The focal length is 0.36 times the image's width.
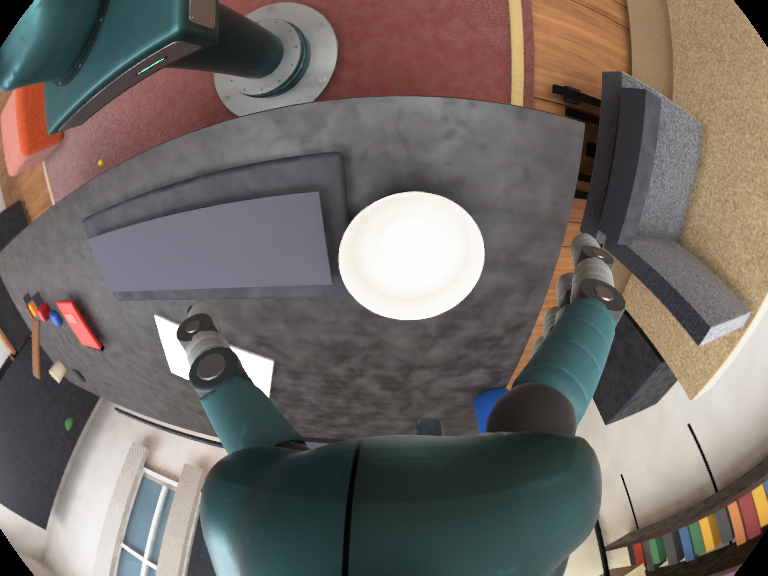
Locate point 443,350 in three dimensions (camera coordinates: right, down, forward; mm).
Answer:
(97, 102, 430)

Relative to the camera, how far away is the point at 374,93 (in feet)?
2.54

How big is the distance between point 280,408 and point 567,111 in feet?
4.42

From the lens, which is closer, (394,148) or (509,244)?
(394,148)

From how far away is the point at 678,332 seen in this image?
553 millimetres

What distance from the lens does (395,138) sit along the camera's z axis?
250 mm

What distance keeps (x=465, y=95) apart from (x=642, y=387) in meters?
1.36

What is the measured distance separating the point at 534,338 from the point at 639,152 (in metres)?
1.35

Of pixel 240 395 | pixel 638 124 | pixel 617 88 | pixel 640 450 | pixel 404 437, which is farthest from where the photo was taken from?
pixel 640 450

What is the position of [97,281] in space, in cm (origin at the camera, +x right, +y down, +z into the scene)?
(-60.9, -1.4, 35.0)

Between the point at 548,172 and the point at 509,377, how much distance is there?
15.28 inches

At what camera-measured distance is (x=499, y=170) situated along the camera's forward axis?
10.45 inches

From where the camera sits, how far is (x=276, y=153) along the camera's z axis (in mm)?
255

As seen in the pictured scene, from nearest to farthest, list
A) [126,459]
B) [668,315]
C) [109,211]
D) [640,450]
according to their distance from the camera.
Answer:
1. [109,211]
2. [668,315]
3. [640,450]
4. [126,459]

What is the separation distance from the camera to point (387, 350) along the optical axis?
42.9 centimetres

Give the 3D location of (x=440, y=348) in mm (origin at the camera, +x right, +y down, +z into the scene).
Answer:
(91, 98, 427)

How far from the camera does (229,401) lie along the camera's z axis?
0.245 feet

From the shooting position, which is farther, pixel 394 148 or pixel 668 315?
pixel 668 315

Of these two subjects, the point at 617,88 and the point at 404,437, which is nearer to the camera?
the point at 404,437

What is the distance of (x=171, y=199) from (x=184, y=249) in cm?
6.8

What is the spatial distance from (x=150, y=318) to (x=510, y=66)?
1.29 m

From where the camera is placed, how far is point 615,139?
16.69 inches

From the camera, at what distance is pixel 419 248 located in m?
0.32
